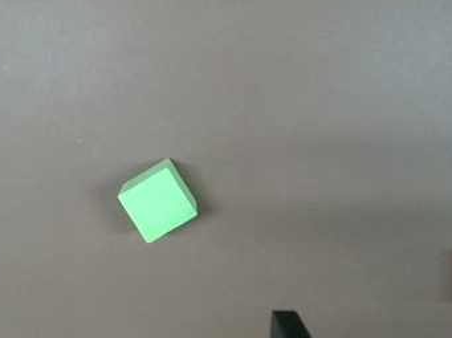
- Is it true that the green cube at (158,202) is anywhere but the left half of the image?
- No.
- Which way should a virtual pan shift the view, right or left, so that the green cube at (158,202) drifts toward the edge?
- Right.
